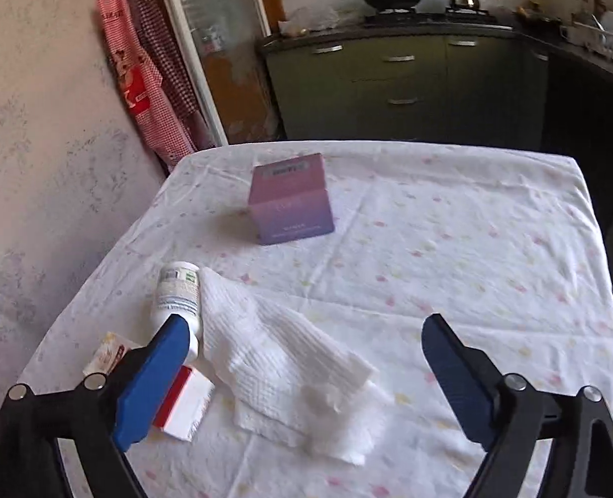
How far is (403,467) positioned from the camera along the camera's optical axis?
15.0 centimetres

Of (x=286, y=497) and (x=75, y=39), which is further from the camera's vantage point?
(x=75, y=39)

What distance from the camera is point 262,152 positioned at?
0.431m

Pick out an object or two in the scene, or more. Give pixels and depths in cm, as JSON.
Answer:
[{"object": "paper towel", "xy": [289, 369], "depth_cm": 21.1}, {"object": "carton", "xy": [186, 401], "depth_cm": 18.5}, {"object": "purple box", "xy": [291, 203], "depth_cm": 28.9}, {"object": "bottle", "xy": [178, 288], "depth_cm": 24.2}]

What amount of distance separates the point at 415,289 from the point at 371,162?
18.9cm

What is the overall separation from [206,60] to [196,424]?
3.722ft

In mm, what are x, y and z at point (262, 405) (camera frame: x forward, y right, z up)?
(193, -30, -108)

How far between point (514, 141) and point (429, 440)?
1649mm

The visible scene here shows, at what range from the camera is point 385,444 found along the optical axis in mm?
164

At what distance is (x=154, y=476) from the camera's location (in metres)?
0.165

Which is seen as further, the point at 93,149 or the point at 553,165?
the point at 93,149

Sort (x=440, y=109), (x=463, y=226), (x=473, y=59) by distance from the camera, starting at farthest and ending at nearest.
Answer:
(x=440, y=109) → (x=473, y=59) → (x=463, y=226)

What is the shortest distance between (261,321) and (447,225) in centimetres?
20.0

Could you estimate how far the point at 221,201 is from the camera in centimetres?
40.9

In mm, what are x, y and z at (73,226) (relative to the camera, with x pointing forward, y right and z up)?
(775, -739, 62)

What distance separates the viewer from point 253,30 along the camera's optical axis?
1.235 m

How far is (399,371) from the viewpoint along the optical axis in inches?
7.82

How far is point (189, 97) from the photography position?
3.077ft
